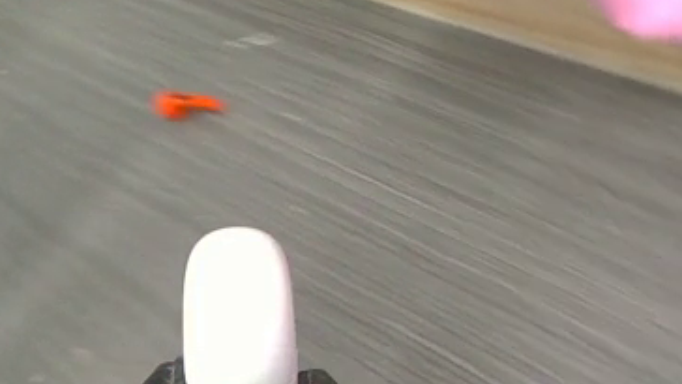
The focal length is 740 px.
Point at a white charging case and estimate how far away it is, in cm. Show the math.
Pixel: (237, 339)
Edge pixels: (182, 355), (296, 347)
Size in pixels = √((296 − 182)² + (355 − 347)²) = 114 px
Actual size ≈ 2.1 cm
Distance = focal length × actual size ÷ size in pixels = 740 × 2.1 ÷ 114 = 13.6 cm
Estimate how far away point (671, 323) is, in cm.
25.6
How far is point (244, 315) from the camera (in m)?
0.133
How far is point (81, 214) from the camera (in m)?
0.361
